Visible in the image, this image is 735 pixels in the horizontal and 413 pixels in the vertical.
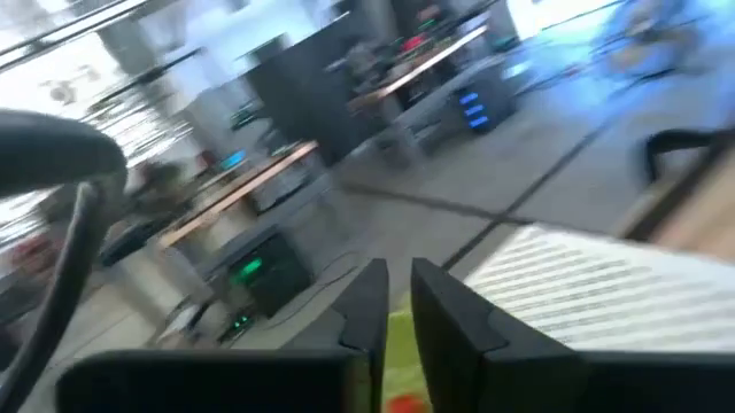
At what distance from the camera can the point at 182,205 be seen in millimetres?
3033

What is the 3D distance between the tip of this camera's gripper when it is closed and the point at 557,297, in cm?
18.6

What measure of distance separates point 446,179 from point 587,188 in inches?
50.63

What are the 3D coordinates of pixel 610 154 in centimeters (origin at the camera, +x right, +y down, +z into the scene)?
(149.5, -34.9, 229.2)

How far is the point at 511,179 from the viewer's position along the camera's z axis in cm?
266.8

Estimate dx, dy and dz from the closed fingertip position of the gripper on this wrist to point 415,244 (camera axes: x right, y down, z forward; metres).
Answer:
(0.306, 0.222, 2.497)

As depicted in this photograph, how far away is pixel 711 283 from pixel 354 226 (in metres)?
3.236

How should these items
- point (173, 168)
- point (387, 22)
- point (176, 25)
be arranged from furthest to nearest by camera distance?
point (387, 22), point (176, 25), point (173, 168)

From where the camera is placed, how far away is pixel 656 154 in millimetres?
532

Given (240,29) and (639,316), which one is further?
(240,29)

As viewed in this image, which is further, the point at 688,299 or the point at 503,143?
the point at 503,143

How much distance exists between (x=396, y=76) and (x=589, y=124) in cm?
173.5

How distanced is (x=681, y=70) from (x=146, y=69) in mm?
4492

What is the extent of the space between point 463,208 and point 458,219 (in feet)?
0.437

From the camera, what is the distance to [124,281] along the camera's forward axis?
10.911ft

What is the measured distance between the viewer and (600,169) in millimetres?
2220

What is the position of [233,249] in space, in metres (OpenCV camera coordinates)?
(-1.044, 0.300, 2.847)

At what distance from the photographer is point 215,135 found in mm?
3665

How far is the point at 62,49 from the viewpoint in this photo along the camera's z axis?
3.318 m

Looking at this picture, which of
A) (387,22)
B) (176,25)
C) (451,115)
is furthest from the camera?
(451,115)

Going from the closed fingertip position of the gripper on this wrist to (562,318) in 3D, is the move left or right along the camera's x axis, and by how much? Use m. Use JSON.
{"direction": "right", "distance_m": 0.111}

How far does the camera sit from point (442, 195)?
302.9 centimetres

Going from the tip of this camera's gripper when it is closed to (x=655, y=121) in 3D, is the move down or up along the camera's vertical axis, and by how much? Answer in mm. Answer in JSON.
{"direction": "up", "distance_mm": 586}

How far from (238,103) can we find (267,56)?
1.823 feet

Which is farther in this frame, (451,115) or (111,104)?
(451,115)

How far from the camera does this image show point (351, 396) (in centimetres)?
3.6

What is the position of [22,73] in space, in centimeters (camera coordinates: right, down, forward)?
(-309.9, -121.8, 328.7)
